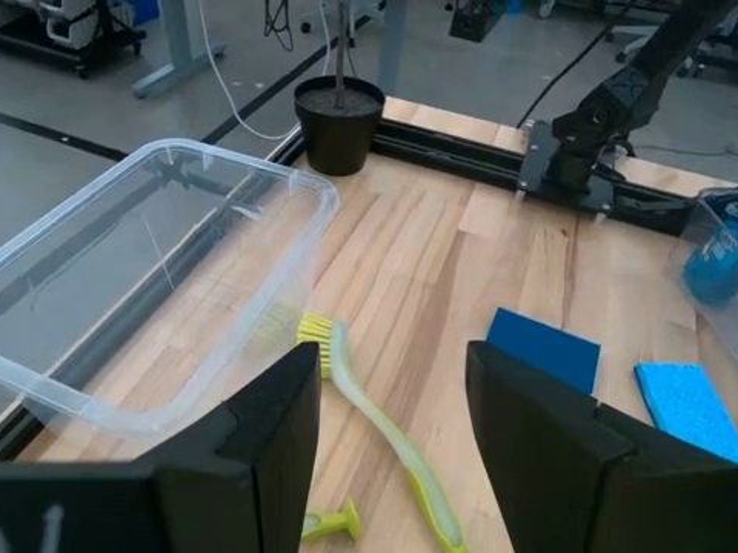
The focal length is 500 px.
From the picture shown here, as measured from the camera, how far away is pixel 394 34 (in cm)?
220.6

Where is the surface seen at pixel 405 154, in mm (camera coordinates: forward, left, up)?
(726, -52, 177)

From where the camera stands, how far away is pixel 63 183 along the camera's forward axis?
197.0cm

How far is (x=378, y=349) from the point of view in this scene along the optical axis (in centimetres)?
48.3

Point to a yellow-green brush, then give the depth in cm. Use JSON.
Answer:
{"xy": [388, 430], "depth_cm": 40.5}

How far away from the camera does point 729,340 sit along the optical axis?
1.723 feet

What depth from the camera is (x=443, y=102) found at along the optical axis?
109.20 inches

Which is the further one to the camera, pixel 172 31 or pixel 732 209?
pixel 172 31

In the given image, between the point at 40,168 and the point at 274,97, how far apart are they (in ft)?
3.92

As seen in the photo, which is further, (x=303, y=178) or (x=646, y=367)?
(x=646, y=367)

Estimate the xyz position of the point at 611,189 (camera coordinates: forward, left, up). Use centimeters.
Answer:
(67.8, -32.4, 11.6)

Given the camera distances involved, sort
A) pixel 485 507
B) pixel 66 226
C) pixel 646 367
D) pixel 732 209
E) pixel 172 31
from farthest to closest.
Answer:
pixel 172 31, pixel 732 209, pixel 646 367, pixel 485 507, pixel 66 226

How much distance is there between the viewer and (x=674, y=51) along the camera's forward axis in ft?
1.71

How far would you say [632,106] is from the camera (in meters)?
0.56

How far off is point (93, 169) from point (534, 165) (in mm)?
1960

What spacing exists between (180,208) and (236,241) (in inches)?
3.78

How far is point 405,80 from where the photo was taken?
2917mm

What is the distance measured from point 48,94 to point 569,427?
3.06 meters
